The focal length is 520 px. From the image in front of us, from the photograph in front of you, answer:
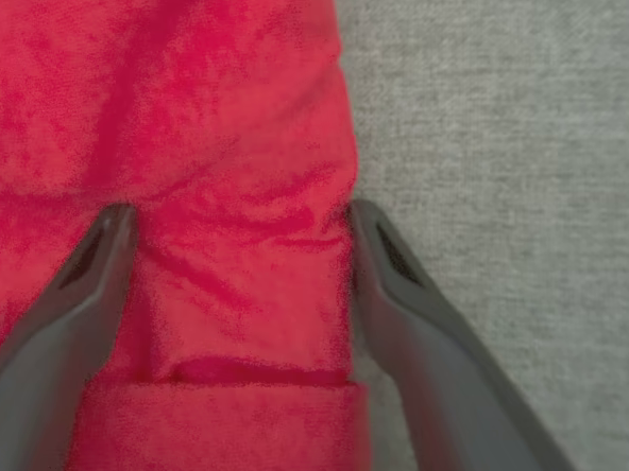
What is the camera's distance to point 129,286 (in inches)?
3.89

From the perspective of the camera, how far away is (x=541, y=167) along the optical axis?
3.83 inches

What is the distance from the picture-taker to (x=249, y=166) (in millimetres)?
99

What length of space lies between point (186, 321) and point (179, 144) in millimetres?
34

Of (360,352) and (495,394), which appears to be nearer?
(495,394)

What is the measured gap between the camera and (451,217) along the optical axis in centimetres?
9.6

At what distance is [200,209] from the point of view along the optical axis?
10.0cm

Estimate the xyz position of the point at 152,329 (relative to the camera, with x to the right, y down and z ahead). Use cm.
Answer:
(-3.1, 1.8, 9.8)

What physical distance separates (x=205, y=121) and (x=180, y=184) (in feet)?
0.044

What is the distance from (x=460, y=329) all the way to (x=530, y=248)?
0.93 inches

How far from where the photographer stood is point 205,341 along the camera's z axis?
0.097 meters

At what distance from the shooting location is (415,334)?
0.081 meters

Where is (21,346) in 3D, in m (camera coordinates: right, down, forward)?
(-0.041, 0.016, 0.069)

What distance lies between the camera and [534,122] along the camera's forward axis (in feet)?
0.322

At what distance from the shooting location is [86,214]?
101 mm

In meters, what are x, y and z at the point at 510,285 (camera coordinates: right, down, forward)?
(0.032, 0.008, 0.095)

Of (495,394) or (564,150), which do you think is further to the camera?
(564,150)

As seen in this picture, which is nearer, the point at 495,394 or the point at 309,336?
the point at 495,394

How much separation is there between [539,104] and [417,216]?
0.030m

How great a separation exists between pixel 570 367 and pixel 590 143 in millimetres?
37
